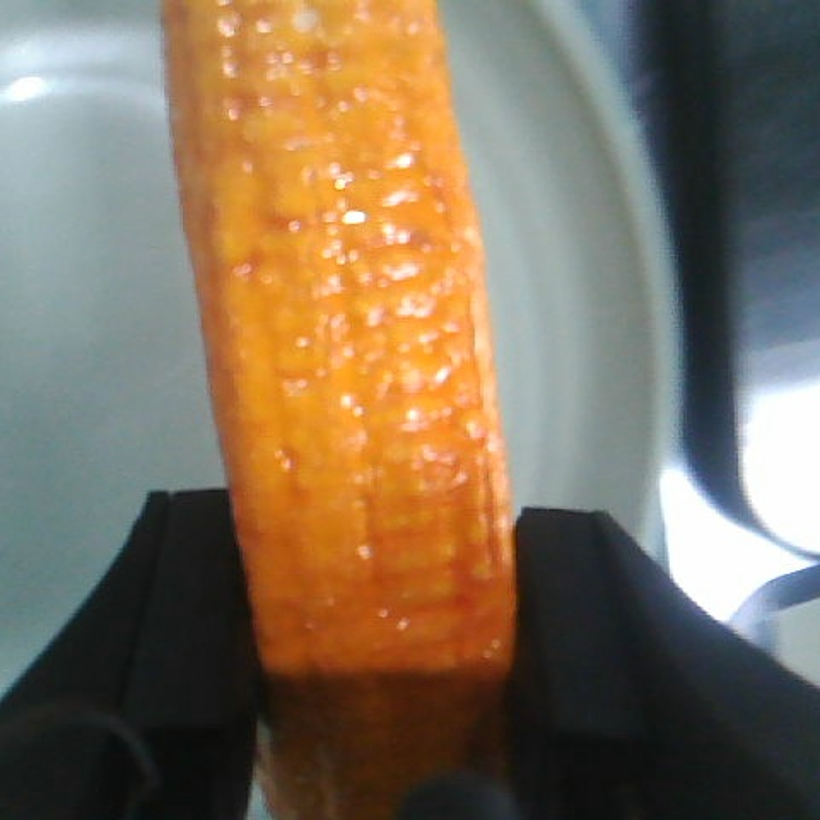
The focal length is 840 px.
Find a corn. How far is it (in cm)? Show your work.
Pixel: (332, 221)
Opposite edges: (216, 417), (493, 377)
Apparent size = sqrt((493 - 216)^2 + (417 - 377)^2) = 280 px
True size: about 2.9 cm
Distance = focal length * true size / apparent size = 840 * 2.9 / 280 = 8.7 cm
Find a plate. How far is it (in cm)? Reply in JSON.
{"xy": [19, 366], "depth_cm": 14.9}
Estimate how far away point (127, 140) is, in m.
0.149
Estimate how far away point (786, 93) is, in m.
0.138
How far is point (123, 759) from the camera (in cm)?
7.4
